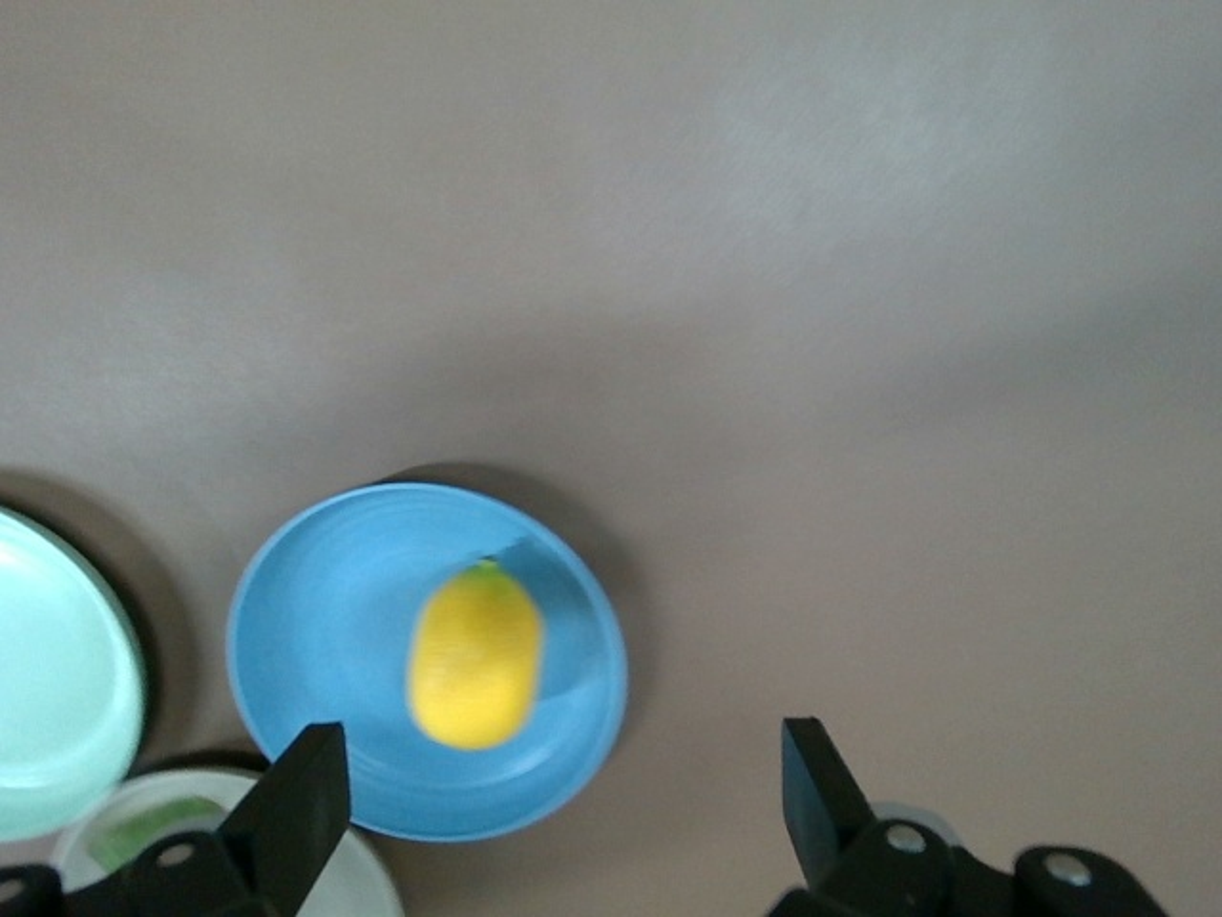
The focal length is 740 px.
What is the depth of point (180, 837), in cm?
10.6
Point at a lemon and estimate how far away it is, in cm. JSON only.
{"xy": [478, 648], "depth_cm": 32.8}
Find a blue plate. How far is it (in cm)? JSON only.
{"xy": [333, 593], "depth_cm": 38.7}
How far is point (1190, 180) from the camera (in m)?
0.323
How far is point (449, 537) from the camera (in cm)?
37.9
